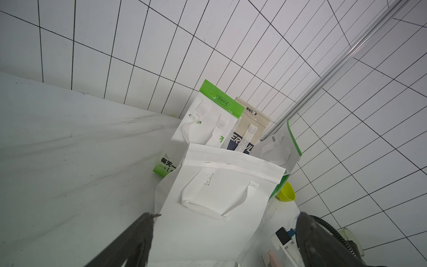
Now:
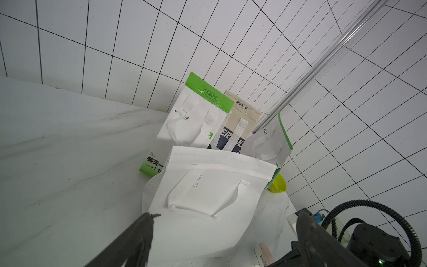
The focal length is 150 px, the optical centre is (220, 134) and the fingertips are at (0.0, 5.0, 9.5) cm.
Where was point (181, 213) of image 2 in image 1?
[193, 209]
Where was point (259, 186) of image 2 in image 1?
[268, 189]
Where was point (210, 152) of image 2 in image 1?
[222, 151]
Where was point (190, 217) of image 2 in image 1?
[202, 214]
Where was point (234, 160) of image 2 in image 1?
[245, 161]
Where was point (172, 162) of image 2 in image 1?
[188, 159]
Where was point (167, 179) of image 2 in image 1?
[182, 174]
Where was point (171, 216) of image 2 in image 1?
[183, 212]
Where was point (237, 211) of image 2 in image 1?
[246, 212]
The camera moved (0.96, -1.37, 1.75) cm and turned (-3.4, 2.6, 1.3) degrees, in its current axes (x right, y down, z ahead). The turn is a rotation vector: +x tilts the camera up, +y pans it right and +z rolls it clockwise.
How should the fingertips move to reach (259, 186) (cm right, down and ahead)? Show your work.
In image 1: (268, 189)
Lens distortion: small
With the camera's turn undone = (268, 189) rotated by (3.4, -2.6, -1.3) degrees = (261, 177)
Parallax in y = 177 - 186 = -9 px, too small to triangulate
Estimated depth: about 32.8 cm
Right of the camera: about 8.5 cm
Down from the camera: about 10.7 cm
From the fingertips = (right, down, depth) - fingertips = (8.5, 10.7, 32.8) - (0.0, 5.0, 9.5) = (8.5, 5.7, 23.3) cm
Between the fingers? no
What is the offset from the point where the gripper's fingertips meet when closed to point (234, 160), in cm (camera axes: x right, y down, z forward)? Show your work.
In image 1: (245, 161)
Lens distortion: small
With the camera's turn undone = (245, 161) rotated by (3.4, -2.6, -1.3) degrees = (238, 151)
Parallax in y = 151 - 160 = -9 px, too small to triangulate
Estimated depth: about 27.4 cm
Right of the camera: about 2.6 cm
Down from the camera: about 4.6 cm
From the fingertips = (right, down, depth) - fingertips = (2.6, 4.6, 27.4) - (0.0, 5.0, 9.5) = (2.6, -0.4, 17.9) cm
Between the fingers? no
